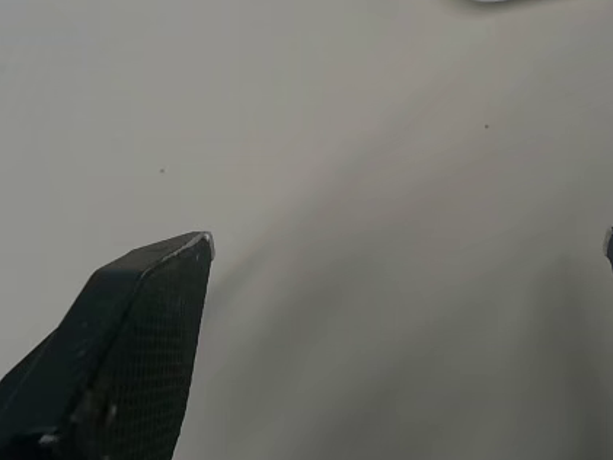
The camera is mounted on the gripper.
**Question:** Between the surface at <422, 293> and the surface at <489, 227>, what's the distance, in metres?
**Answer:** 0.021

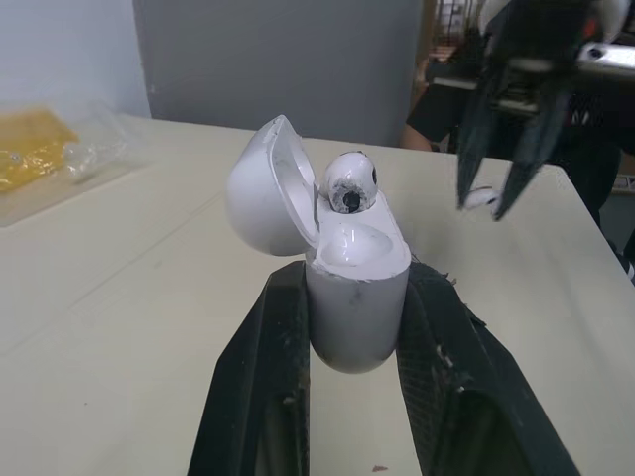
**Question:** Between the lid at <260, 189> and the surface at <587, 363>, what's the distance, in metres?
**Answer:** 0.254

